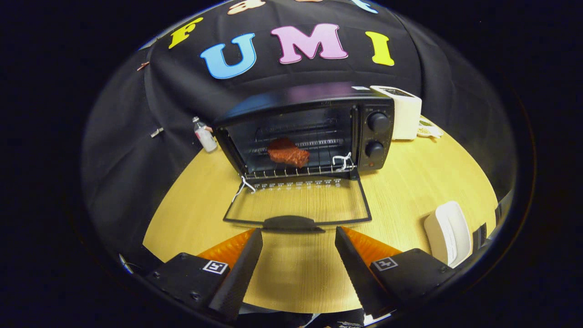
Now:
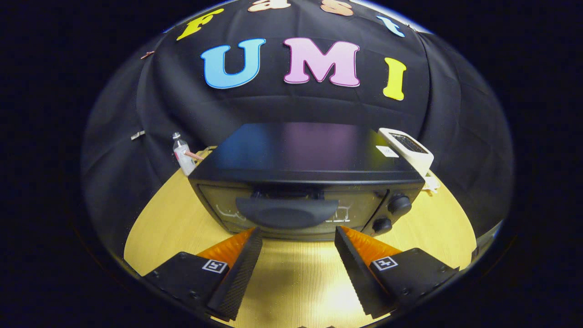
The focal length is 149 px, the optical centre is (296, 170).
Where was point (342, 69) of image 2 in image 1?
[329, 46]
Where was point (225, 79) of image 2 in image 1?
[228, 70]
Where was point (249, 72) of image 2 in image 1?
[248, 61]
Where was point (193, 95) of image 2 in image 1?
[200, 89]
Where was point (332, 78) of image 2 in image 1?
[322, 54]
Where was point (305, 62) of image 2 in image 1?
[294, 45]
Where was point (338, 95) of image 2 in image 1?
[332, 67]
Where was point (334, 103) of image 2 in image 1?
[332, 74]
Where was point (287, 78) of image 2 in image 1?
[282, 60]
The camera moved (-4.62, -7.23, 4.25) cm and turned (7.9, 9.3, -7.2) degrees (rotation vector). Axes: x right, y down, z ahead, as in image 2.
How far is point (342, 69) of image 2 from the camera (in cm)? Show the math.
Match in image 1: (329, 46)
Lens distortion: too large to triangulate
Depth ≈ 55.7 cm
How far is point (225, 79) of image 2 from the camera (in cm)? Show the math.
Match in image 1: (228, 70)
Lens distortion: too large to triangulate
Depth ≈ 54.8 cm
